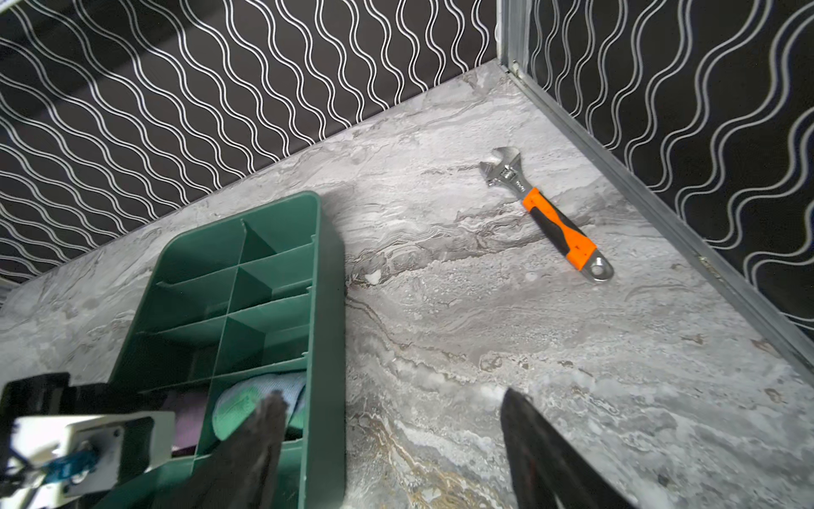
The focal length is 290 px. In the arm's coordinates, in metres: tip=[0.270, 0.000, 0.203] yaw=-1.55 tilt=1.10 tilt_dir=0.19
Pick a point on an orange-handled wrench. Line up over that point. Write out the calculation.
Orange-handled wrench: at (547, 211)
Where the gripper would land: (458, 439)
Gap right in the image ~ 0.121 m
Gap up in the image ~ 0.189 m
Image right, in the arm's axes = (cos(yaw), sin(yaw)) = (cos(-1.55), sin(-1.55)) = (0.021, -1.000)
Image up, in the arm's axes = (-sin(yaw), cos(yaw)) = (1.000, 0.021)
Move = gap right * image right + gap up * image up = 0.121 * (0.021, -1.000) + 0.189 * (1.000, 0.021) = (0.192, -0.117) m
Goal = tip + move = (0.270, 0.000) + (0.192, -0.117) = (0.462, -0.117) m
Distance to move = sqrt(0.192**2 + (-0.117)**2) = 0.225 m
Lined up before the move (within 0.02 m)? 0.225 >= 0.02, so no
